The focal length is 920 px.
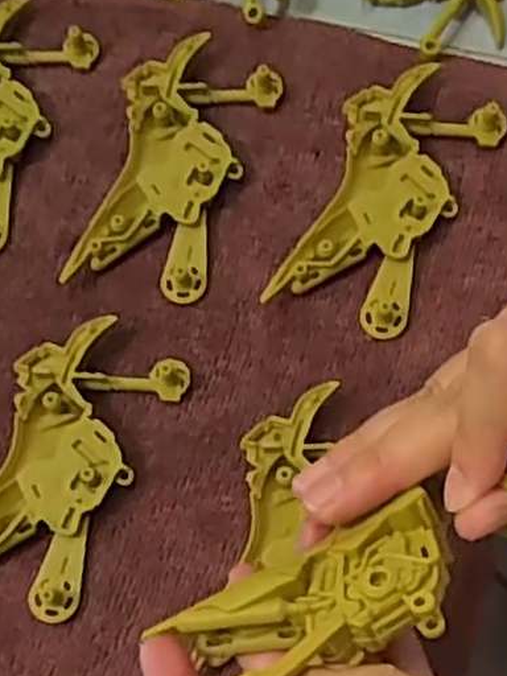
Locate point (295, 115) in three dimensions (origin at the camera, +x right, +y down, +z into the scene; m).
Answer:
(0.016, -0.083, 0.361)

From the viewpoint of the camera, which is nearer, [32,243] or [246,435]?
[246,435]

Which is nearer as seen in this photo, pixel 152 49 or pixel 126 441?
pixel 126 441

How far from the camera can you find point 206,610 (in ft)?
0.728

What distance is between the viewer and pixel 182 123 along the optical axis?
0.359 meters

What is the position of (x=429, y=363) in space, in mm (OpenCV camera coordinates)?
(61, 9, 317)

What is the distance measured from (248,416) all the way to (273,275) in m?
0.054

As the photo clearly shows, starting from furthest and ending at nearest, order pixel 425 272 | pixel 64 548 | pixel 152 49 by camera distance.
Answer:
1. pixel 152 49
2. pixel 425 272
3. pixel 64 548

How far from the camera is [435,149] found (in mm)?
350

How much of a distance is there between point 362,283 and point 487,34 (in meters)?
0.119

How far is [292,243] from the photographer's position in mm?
341

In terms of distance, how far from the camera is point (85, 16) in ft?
1.261

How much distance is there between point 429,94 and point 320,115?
42 mm

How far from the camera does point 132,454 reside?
31.5cm

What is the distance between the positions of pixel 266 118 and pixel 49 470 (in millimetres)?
156

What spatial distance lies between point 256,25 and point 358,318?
12.6cm

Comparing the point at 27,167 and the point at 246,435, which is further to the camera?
the point at 27,167

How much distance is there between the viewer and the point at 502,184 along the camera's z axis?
0.341 m

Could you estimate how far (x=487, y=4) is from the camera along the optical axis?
0.373 m

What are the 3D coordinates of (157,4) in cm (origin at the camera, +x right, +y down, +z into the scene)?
(-3.7, -13.0, 38.4)

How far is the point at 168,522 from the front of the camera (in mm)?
306

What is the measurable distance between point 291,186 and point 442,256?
0.062 meters

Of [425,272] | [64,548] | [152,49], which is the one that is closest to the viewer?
[64,548]
